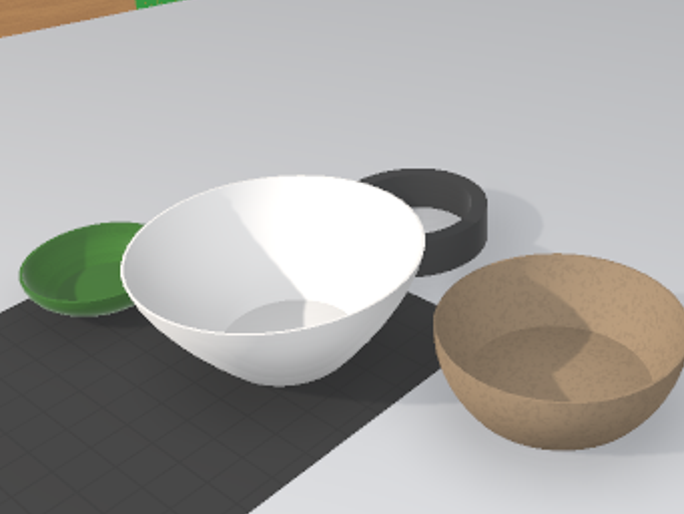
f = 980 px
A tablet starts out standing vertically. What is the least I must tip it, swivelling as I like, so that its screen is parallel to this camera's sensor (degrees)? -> 32°
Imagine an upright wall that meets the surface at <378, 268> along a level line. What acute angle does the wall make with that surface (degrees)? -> 35°
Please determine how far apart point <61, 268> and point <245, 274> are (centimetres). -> 12.1 centimeters
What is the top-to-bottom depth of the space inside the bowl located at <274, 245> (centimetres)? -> 6.0 centimeters
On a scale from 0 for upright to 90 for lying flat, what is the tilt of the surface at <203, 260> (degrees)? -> 34°
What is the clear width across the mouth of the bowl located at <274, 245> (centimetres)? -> 15.1 centimeters
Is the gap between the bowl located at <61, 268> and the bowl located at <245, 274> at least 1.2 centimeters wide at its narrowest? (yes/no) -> yes
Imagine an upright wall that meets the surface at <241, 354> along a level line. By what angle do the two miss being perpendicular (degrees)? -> 62°
